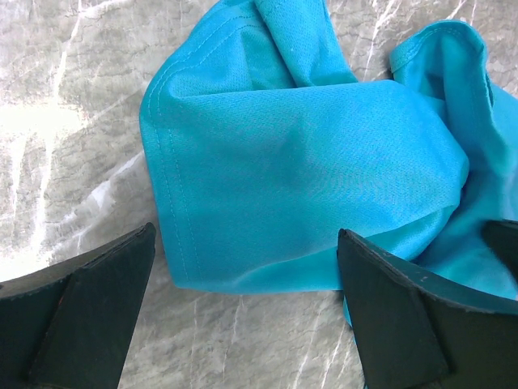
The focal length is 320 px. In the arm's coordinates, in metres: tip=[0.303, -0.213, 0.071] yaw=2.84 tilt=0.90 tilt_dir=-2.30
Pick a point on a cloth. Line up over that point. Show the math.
Cloth: at (273, 151)
Where the gripper would land: (215, 221)
Gap right in the picture ≈ 0.028 m
Gap up in the picture ≈ 0.040 m
Picture right, in the arm's axes = (cos(yaw), sin(yaw)) = (cos(2.84), sin(2.84)) = (-0.955, 0.297)
Picture up, in the arm's axes = (-sin(yaw), cos(yaw)) = (-0.297, -0.955)
Move = gap right × picture right + gap up × picture up = 0.028 × (-0.955, 0.297) + 0.040 × (-0.297, -0.955) = (-0.039, -0.030) m
Target = tip + move = (0.303, -0.213) + (-0.039, -0.030) = (0.264, -0.243) m
Distance to move = √((-0.039)² + (-0.030)²) = 0.049 m
Lined up already (within 0.02 m)? 0.049 ≥ 0.02, so no
